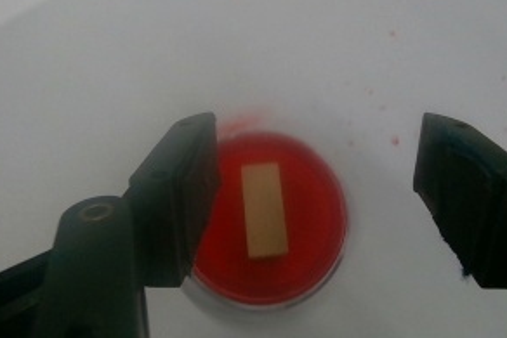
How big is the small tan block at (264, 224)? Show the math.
True span ≈ 3.9 cm
Opposite edges: (258, 163), (268, 258)
Span in pixels = sqrt((268 - 258)^2 + (258 - 163)^2) = 96 px
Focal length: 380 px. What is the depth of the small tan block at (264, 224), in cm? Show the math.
Distance from the camera = focal length * true span / span in pixels = 380 * 3.9 / 96 = 15.4 cm
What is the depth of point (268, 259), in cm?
16.0
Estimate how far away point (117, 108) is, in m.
0.193
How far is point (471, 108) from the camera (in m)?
0.221
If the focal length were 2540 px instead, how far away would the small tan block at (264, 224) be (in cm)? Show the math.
Distance from the camera = focal length * true span / span in pixels = 2540 * 3.9 / 96 = 103.2 cm
